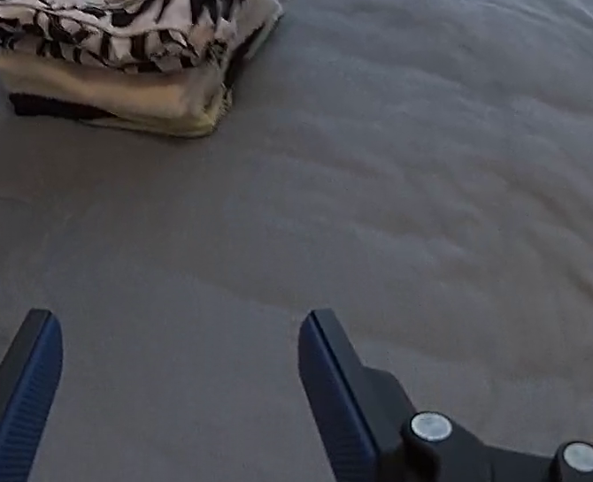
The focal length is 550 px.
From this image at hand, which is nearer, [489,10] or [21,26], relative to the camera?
[21,26]

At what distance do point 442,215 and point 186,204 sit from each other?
0.796 ft

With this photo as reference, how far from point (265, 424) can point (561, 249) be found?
0.320 m

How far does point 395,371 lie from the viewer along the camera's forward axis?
420 mm

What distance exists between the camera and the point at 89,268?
456 mm

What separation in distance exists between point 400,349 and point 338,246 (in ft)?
0.358

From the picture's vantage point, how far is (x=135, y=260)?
464 millimetres

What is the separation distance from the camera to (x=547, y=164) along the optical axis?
0.544m

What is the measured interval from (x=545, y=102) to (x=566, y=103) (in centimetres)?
3.0

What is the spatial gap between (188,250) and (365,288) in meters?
0.157

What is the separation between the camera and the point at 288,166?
0.531 m

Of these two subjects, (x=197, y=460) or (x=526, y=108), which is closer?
(x=197, y=460)

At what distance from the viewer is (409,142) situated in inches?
21.74

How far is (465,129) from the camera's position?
56.6cm

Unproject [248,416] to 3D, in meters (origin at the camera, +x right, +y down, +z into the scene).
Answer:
(-0.032, 0.133, 0.394)

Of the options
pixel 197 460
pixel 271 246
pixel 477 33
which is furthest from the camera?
pixel 477 33

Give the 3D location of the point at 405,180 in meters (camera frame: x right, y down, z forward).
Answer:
(0.108, -0.056, 0.524)

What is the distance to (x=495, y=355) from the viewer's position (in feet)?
1.410

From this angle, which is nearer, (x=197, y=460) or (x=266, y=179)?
(x=197, y=460)

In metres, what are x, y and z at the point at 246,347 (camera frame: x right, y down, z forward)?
(-0.038, 0.085, 0.426)

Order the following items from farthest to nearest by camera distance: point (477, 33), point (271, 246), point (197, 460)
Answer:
point (477, 33) > point (271, 246) > point (197, 460)

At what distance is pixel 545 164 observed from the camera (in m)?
0.544

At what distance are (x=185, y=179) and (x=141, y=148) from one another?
6.7 centimetres
